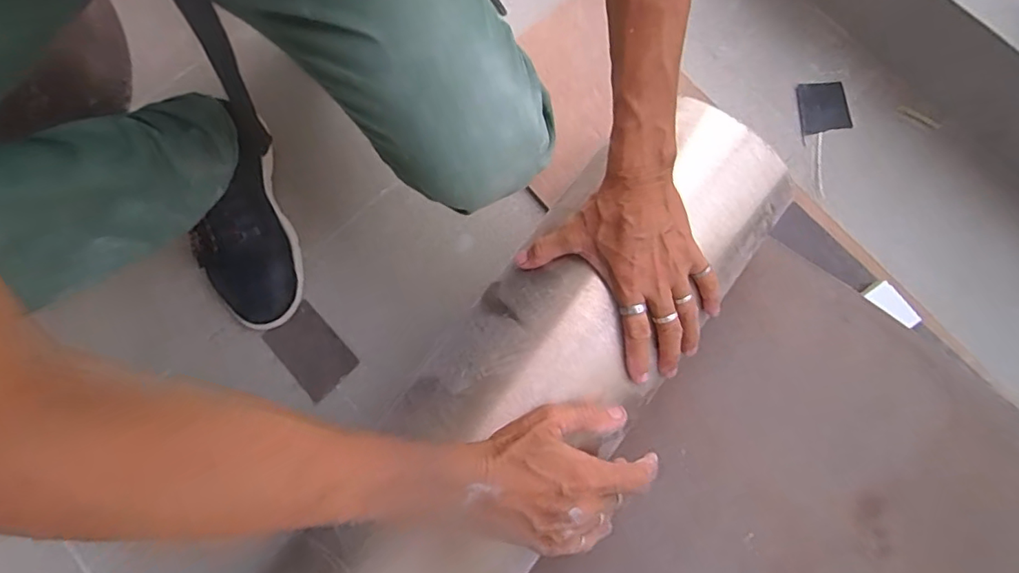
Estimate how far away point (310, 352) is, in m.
0.589
